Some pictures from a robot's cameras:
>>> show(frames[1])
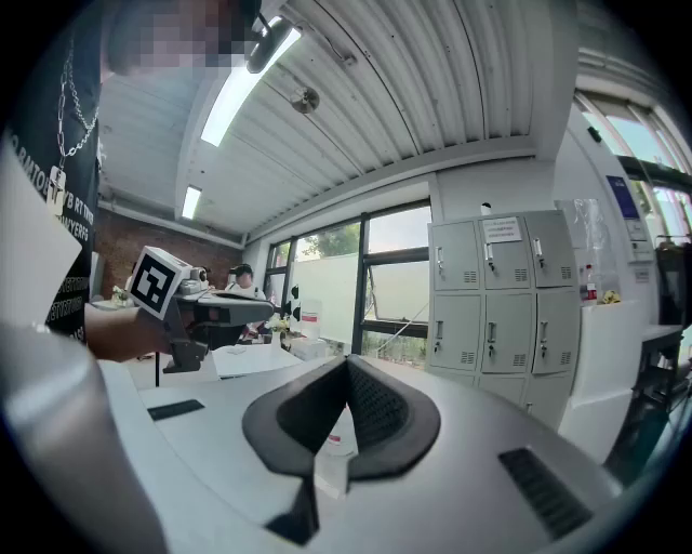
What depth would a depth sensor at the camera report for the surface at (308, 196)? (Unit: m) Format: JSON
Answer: {"estimate_m": 2.46}
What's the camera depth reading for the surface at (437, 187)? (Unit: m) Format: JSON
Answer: {"estimate_m": 1.44}
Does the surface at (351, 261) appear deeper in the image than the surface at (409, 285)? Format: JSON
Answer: {"estimate": true}
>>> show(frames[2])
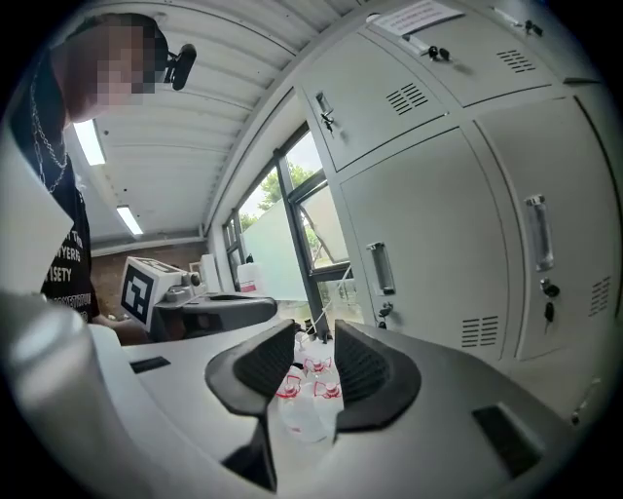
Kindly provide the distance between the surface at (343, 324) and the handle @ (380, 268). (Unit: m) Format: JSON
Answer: {"estimate_m": 0.21}
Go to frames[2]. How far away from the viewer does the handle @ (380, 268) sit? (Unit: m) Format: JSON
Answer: {"estimate_m": 0.28}
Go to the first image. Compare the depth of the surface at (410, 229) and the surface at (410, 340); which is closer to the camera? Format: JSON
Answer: {"estimate": "surface at (410, 340)"}
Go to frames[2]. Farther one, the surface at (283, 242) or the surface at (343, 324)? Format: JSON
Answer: {"estimate": "surface at (283, 242)"}
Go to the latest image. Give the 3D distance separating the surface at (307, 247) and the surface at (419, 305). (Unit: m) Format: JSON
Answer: {"estimate_m": 1.30}
